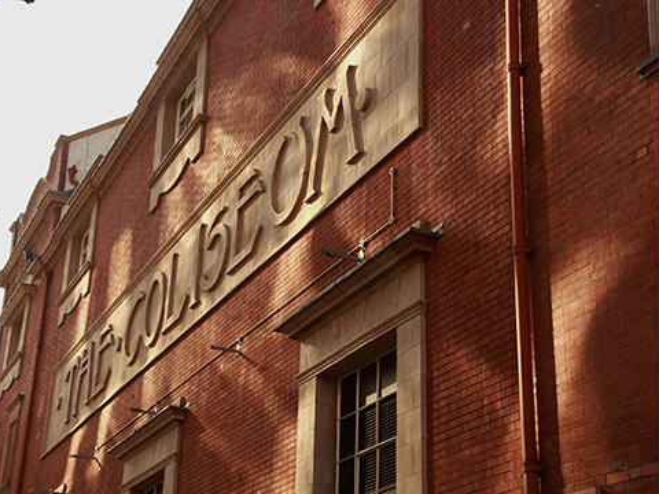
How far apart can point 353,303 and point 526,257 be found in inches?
106

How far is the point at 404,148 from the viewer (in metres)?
10.4

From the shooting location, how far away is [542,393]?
25.2 feet

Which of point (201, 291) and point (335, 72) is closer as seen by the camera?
point (335, 72)

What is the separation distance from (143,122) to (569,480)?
14213 millimetres

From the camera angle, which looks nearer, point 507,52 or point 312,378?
point 507,52

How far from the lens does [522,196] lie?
8.40 meters

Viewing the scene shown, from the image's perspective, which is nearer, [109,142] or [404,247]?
[404,247]

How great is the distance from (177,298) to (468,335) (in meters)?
7.77

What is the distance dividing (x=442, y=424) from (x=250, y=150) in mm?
6361

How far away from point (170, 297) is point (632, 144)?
977 cm

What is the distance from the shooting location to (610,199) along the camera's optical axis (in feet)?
24.7

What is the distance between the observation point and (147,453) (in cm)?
1514

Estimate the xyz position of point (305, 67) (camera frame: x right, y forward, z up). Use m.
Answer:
(-0.29, 13.19, 2.13)

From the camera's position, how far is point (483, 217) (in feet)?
29.1

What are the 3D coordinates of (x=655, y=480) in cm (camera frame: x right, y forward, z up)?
(188, 648, -135)

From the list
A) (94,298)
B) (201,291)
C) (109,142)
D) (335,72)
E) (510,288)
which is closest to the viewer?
(510,288)

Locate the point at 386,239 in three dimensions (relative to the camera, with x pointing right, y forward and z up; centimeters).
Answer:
(53, 1036, 7)

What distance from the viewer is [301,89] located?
13036 mm

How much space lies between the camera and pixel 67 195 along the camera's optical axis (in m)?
27.1

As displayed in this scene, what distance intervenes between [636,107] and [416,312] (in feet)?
9.12

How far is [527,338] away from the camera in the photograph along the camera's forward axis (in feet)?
25.9

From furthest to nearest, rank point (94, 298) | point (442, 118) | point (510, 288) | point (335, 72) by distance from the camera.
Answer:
point (94, 298) > point (335, 72) > point (442, 118) > point (510, 288)
